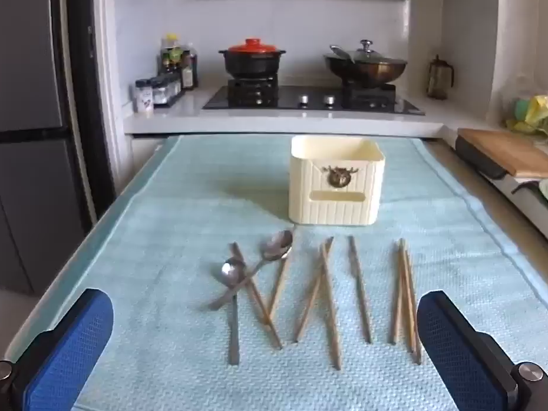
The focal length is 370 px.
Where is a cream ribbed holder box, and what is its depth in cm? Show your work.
Location: (336, 175)
Edges: (289, 179), (381, 181)
Apparent span = √((381 − 289)² + (181 − 179)²) = 92 px
True span ≈ 16.0 cm
Depth = focal length × true span ÷ apparent span = 370 × 16.0 ÷ 92 = 64.3 cm
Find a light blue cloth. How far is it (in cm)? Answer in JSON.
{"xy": [162, 391], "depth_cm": 33.5}
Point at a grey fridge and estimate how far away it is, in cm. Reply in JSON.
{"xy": [15, 13], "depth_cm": 89.7}
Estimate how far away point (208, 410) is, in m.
0.32
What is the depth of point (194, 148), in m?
1.01
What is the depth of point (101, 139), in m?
1.07
